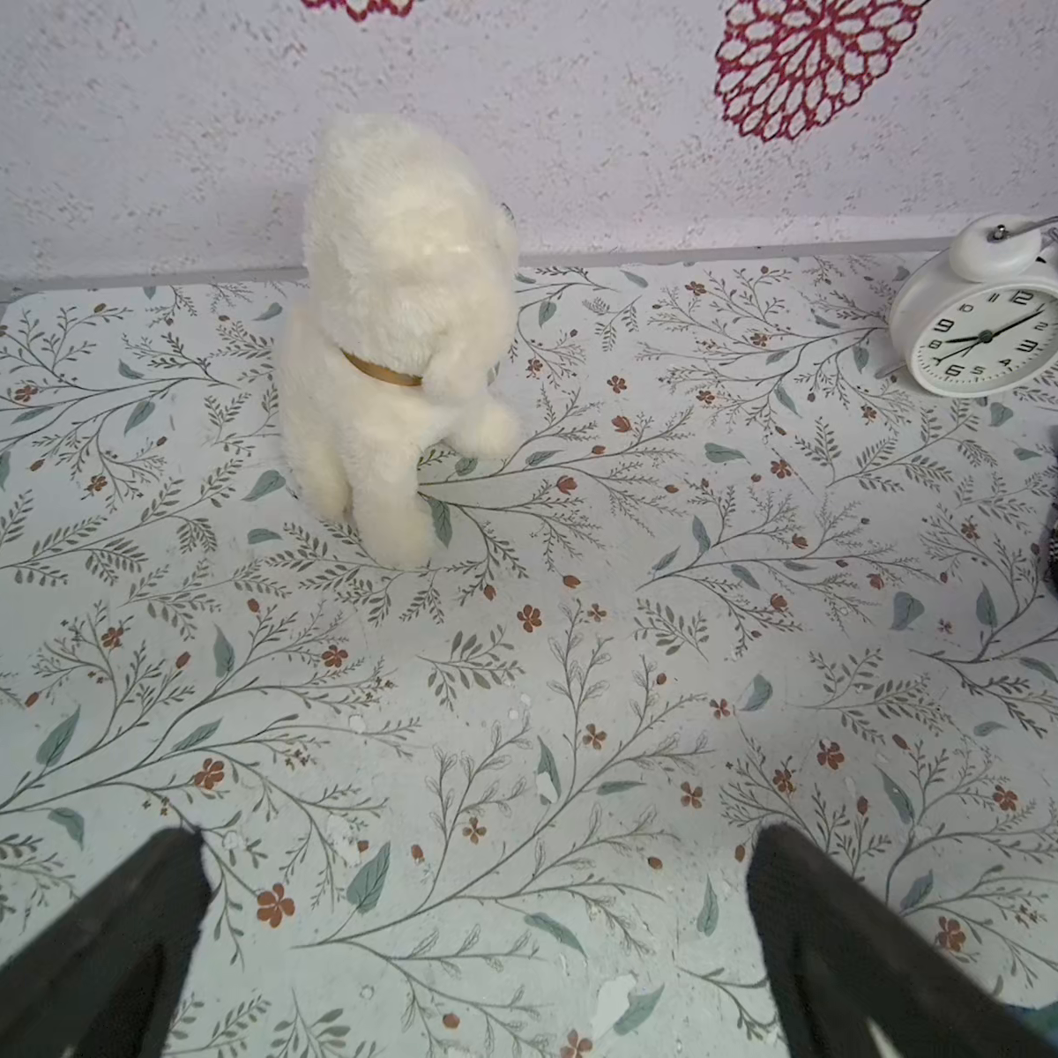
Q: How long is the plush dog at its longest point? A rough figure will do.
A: 24cm
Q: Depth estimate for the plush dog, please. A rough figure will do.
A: 28cm
